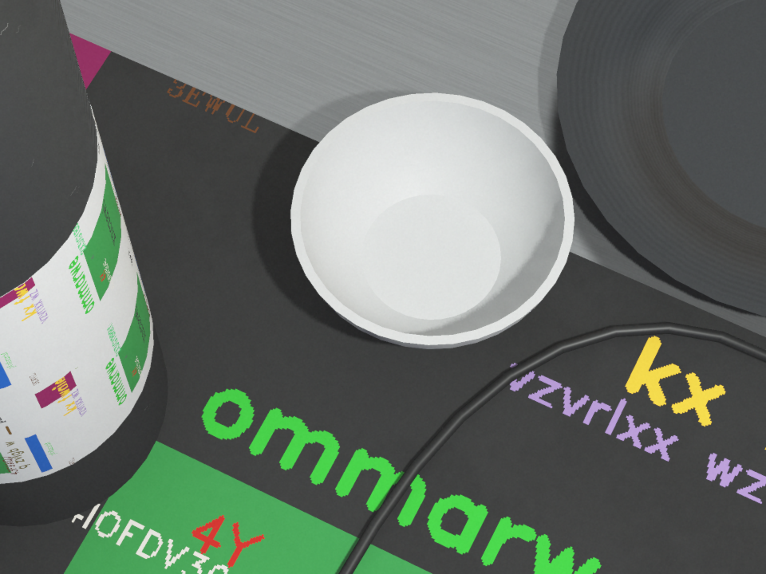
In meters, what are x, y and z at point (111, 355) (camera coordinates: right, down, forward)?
(-0.075, 0.019, 0.530)

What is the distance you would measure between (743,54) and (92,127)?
0.278 meters

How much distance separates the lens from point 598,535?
59.2 centimetres

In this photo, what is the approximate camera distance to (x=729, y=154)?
644 mm

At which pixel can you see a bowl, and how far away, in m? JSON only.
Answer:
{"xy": [432, 220], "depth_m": 0.635}

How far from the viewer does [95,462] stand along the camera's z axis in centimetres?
57.1

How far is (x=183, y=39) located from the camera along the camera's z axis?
672 millimetres

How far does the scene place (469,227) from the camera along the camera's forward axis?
634 millimetres

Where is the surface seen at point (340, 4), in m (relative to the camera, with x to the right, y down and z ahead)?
(-0.015, -0.100, 0.678)

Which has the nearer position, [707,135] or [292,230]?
[292,230]

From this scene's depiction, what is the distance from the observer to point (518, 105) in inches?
25.96

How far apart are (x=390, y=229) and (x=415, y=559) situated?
0.112 m

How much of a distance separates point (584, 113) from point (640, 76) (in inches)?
1.08

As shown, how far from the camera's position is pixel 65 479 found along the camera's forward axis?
0.569 metres

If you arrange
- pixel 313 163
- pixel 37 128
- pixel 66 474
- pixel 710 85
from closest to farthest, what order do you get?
pixel 37 128 < pixel 66 474 < pixel 313 163 < pixel 710 85

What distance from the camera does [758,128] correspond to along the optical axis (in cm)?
64.8

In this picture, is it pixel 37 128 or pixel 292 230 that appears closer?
pixel 37 128

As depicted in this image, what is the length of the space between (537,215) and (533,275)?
21 mm
